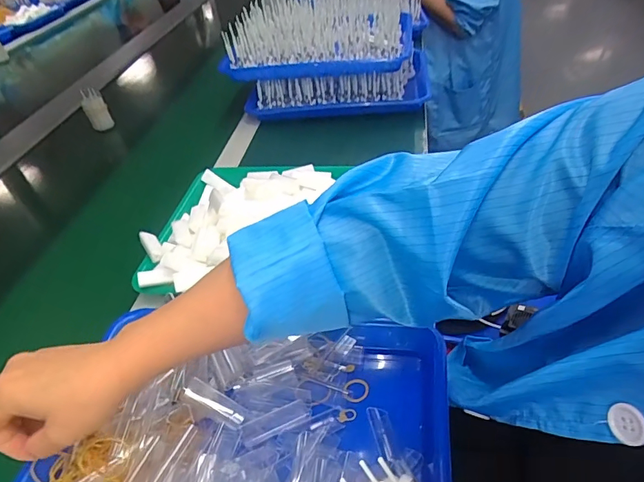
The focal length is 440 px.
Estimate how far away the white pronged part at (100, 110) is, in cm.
84.1
